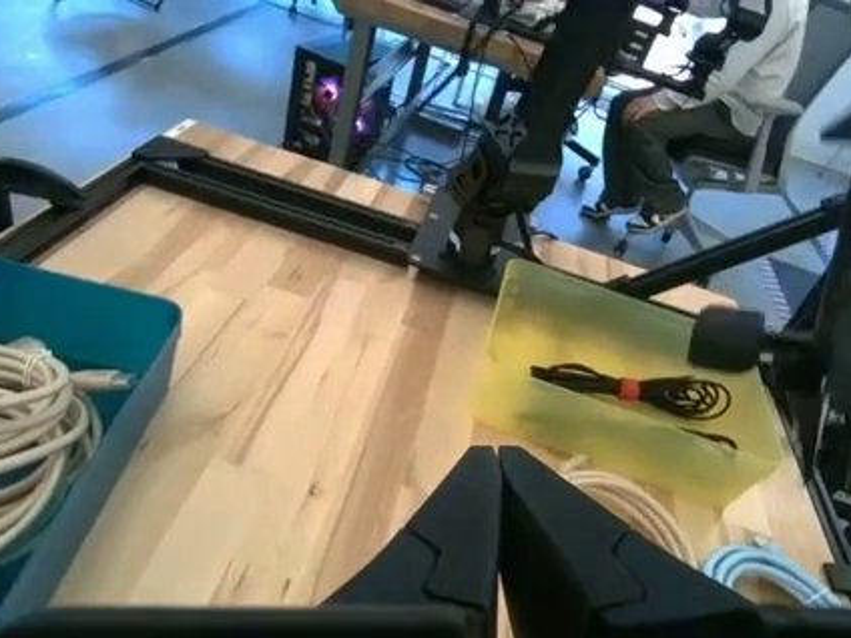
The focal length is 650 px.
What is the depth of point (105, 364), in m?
0.48
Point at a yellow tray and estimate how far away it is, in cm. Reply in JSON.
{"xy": [566, 322], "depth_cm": 67.8}
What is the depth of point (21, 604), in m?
0.30
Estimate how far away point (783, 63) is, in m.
1.99
